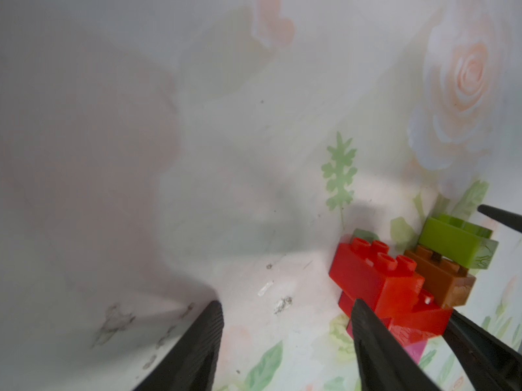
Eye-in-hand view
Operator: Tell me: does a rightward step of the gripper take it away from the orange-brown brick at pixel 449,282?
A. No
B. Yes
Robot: A
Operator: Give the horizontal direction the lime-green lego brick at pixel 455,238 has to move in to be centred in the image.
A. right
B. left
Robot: B
